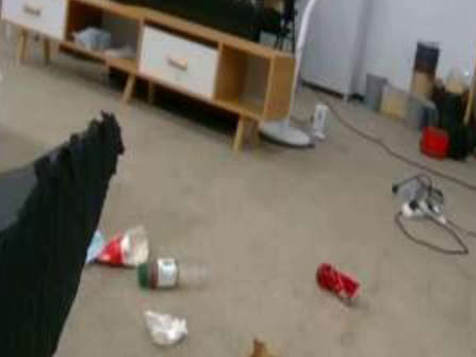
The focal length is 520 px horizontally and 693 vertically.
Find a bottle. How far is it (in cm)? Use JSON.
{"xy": [160, 275], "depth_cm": 128.0}
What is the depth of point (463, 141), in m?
3.921
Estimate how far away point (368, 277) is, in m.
1.682
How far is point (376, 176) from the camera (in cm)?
284.5
